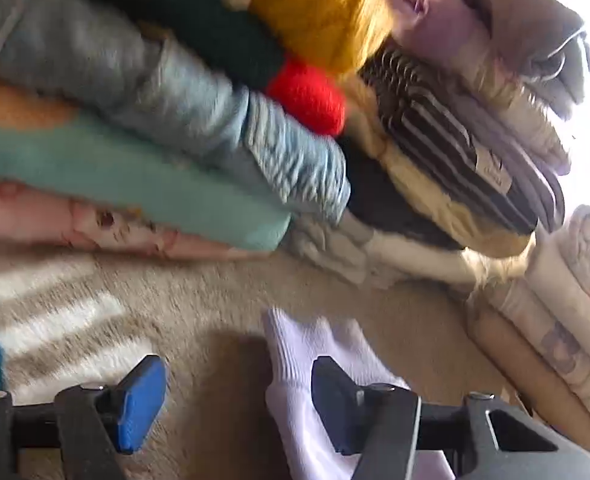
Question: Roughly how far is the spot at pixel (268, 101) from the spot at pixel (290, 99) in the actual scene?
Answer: approximately 10 millimetres

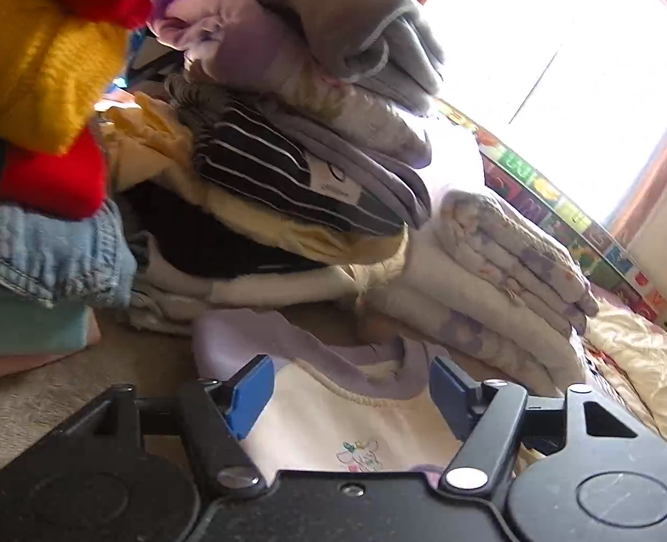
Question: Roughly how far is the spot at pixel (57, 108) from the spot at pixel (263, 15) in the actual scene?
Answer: approximately 172 millimetres

